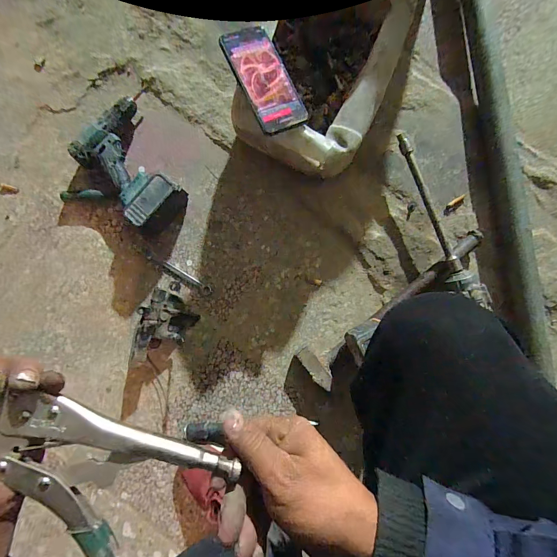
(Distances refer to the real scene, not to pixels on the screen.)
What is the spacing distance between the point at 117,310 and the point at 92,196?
0.769ft

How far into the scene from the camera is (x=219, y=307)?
64.5 centimetres

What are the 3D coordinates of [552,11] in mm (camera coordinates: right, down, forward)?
(570, -555, 660)

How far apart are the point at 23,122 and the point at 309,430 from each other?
0.80 m

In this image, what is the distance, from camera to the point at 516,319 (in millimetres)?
584

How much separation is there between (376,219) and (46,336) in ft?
2.35

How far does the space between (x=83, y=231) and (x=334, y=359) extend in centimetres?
57.1

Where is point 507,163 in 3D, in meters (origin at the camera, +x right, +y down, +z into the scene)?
(0.414, -0.207, 0.572)

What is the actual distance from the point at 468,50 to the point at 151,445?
0.84 meters

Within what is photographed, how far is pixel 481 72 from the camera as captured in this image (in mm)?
610

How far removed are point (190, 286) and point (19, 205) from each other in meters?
0.39

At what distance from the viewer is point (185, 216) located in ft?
2.13

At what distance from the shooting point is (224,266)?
0.65 metres

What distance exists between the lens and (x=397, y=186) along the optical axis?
0.63m

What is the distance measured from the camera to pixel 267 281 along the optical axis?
0.64m

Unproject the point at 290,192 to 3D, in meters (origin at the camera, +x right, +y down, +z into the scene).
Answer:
(0.024, -0.172, 0.632)

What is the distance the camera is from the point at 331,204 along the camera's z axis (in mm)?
628

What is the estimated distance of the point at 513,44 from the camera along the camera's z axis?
2.156 ft
